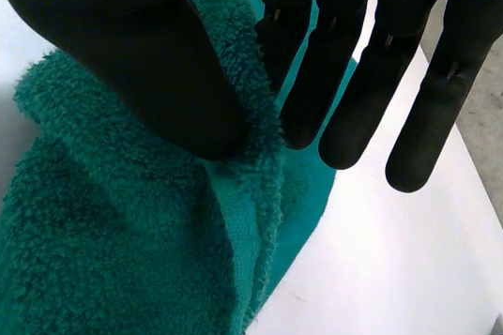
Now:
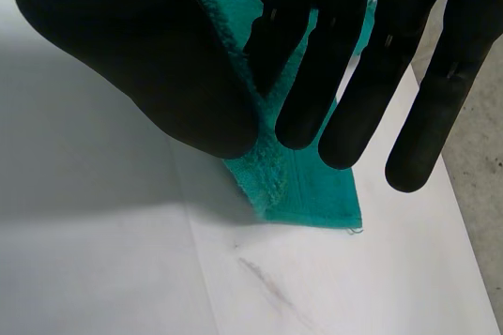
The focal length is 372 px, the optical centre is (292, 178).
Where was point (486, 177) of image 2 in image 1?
[493, 114]
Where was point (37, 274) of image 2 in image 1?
out of view
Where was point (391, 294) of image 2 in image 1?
[379, 244]
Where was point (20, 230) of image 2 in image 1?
out of view
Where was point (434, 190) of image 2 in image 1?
hidden
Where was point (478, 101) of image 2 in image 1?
hidden
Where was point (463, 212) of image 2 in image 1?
[472, 154]
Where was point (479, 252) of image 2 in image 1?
[492, 194]
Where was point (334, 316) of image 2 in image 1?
[307, 271]
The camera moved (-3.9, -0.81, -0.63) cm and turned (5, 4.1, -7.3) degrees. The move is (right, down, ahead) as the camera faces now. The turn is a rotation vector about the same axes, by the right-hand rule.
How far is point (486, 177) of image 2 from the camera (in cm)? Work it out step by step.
In image 1: (493, 114)
Lens distortion: small
Corrected for the turn = (493, 114) rotated by (-5, -4.1, 7.3) degrees = (463, 172)
Shift in x = 463 - 486 = -23 px
Pixels from centre = 463 - 292 = 171 px
Depth = (focal length * move right - pixels from centre * move ahead) / shift = (372 * (-3.9) - 171 * (-0.63)) / (-23) = (-1450.8 - (-107.73)) / (-23) = -1343.07 / (-23) = 58.4 cm
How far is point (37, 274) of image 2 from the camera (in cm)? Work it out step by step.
In image 1: out of view, so can't triangulate
Depth by eye ~ 10.4 cm
